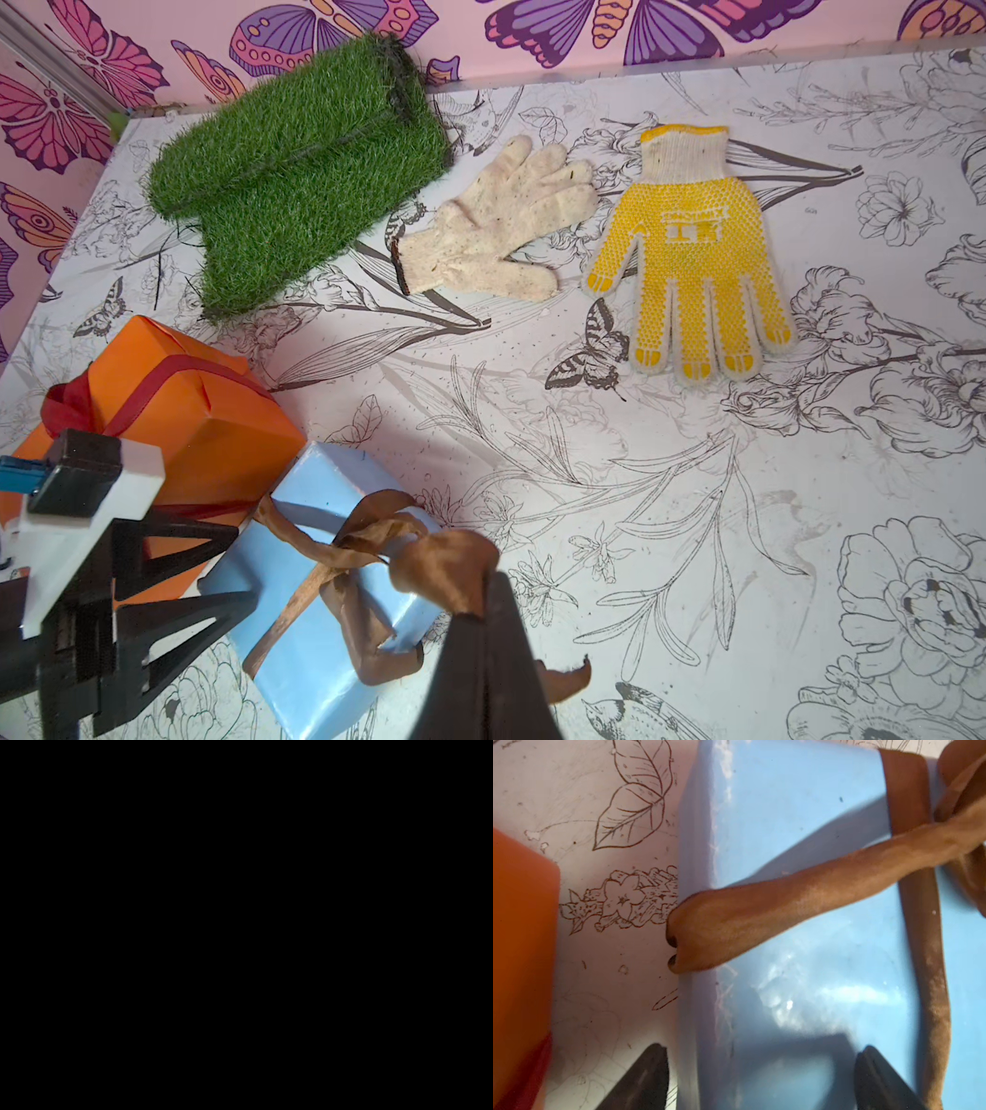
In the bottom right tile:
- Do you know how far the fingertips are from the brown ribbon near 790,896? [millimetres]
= 49
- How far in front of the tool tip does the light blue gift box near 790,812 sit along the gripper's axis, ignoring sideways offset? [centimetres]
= 3.5
